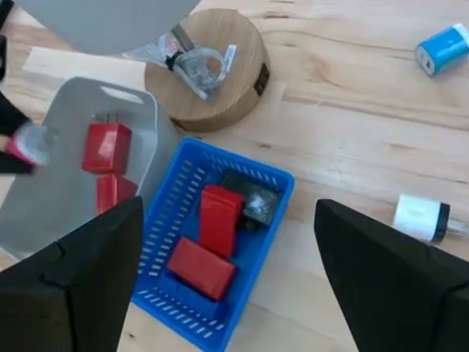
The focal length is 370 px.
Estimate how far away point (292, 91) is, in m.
0.385
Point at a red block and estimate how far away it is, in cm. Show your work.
Location: (203, 271)
Opposite edges: (173, 253), (228, 285)
Apparent span = √((228 − 173)² + (285 − 253)²) = 64 px
Real span ≈ 6.1 cm
Distance = focal length × real span / apparent span = 370 × 6.1 / 64 = 35.3 cm
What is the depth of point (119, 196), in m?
0.374
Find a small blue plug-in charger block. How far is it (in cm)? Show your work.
Location: (445, 50)
Opposite edges: (444, 29), (461, 60)
Apparent span = √((461 − 444)² + (60 − 29)²) = 35 px
Real span ≈ 3.0 cm
Distance = focal length × real span / apparent span = 370 × 3.0 / 35 = 31.7 cm
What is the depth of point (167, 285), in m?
0.336
